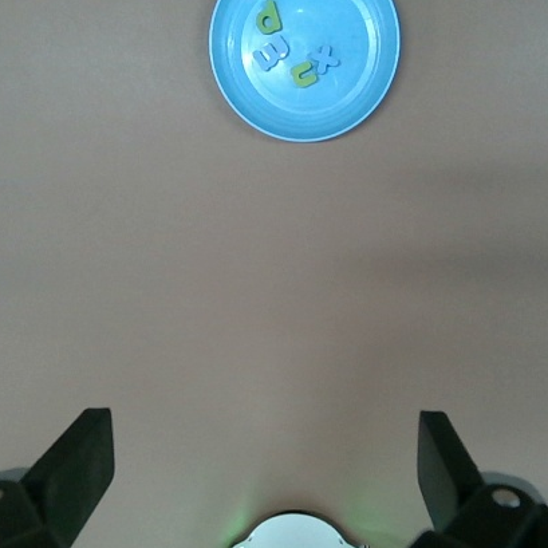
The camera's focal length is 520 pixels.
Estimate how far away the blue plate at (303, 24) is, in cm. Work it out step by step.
Real span ~ 19.9 cm
Edge pixels: (209, 41), (398, 41)
Apparent span = 398 - 209 = 189 px
Depth = focal length * real span / apparent span = 520 * 19.9 / 189 = 54.8 cm
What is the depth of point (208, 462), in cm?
69.9
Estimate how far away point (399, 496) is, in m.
0.702
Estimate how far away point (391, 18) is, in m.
0.534
